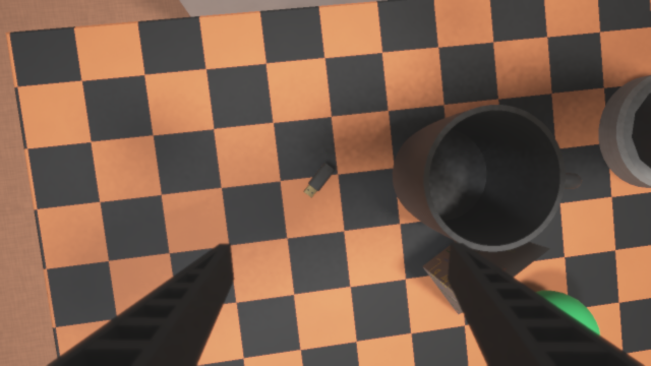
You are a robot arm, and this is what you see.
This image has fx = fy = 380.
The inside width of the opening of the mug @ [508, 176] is 7.6 cm.
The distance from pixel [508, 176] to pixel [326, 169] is 12.9 cm.
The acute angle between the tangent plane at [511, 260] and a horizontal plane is 90°.
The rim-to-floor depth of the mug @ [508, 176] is 7.8 cm.
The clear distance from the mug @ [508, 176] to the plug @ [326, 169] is 4.4 cm.
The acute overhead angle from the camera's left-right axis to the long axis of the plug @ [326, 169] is 52°.
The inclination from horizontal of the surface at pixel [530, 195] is 89°.
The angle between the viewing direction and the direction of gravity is 5°.
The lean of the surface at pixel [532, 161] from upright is 1°.
